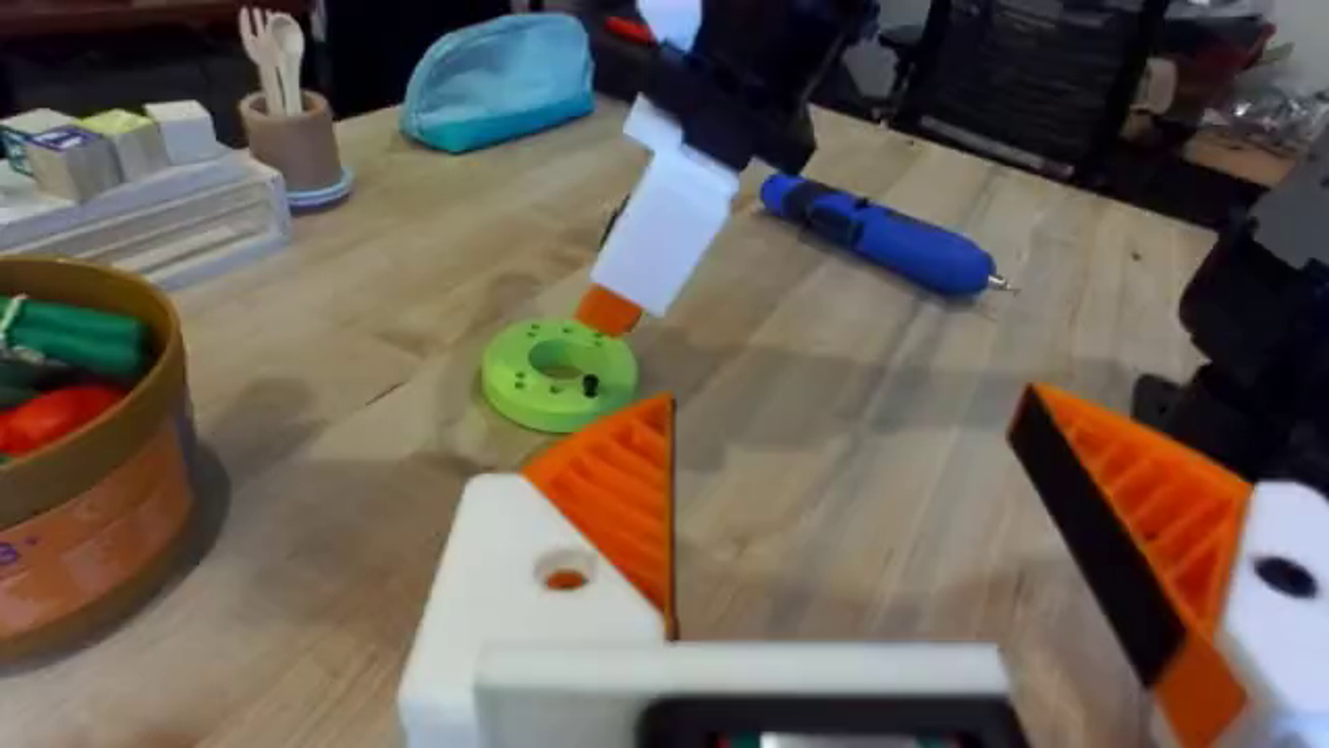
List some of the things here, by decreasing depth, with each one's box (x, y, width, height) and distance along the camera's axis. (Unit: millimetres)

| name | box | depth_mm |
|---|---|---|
| black office chair | [318, 0, 193, 116] | 2368 |
| black office chair | [880, 0, 289, 183] | 1562 |
| blue zipper pouch | [401, 12, 193, 142] | 701 |
| blue electric screwdriver | [760, 175, 251, 122] | 580 |
| brown cup | [239, 91, 104, 100] | 538 |
| wooden fork | [239, 6, 43, 110] | 537 |
| small cardboard box | [145, 100, 81, 66] | 473 |
| small cardboard box | [79, 110, 91, 71] | 452 |
| green plastic ring | [482, 320, 156, 114] | 444 |
| small cardboard box | [25, 125, 98, 77] | 418 |
| green toy vegetable | [8, 299, 142, 83] | 292 |
| red toy vegetable | [0, 384, 125, 71] | 279 |
| brown round basket | [0, 258, 193, 405] | 253 |

